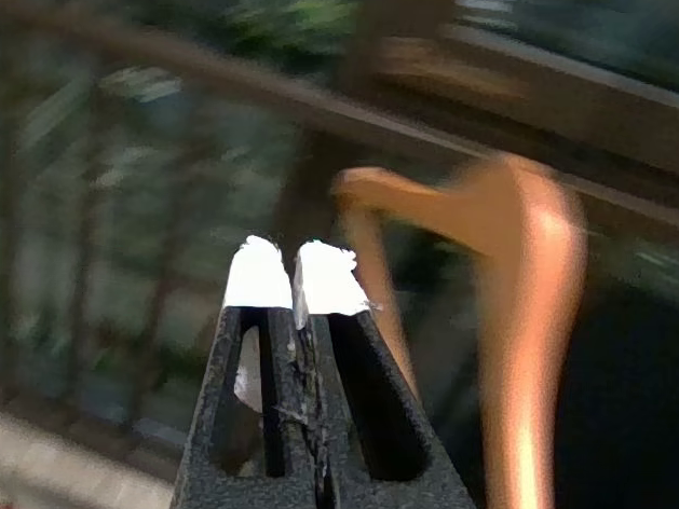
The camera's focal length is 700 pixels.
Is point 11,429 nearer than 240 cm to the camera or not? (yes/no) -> Yes
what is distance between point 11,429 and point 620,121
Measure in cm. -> 112.2
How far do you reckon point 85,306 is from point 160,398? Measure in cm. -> 21.5
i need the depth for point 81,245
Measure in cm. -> 102.9
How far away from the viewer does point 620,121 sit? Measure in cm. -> 76.9
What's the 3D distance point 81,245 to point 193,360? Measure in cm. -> 25.8
